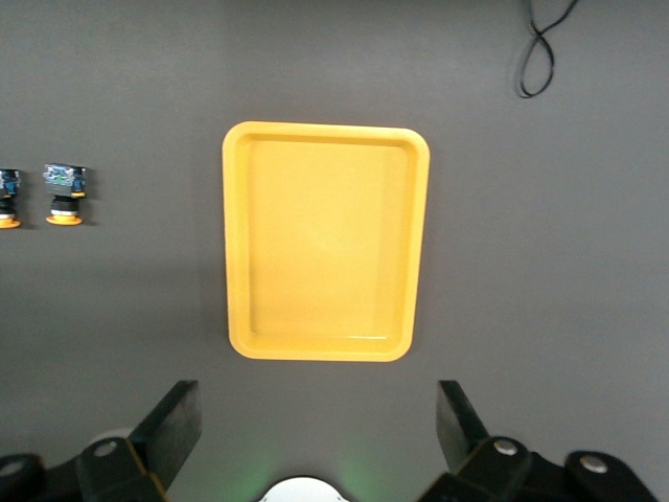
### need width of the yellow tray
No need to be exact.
0.27 m

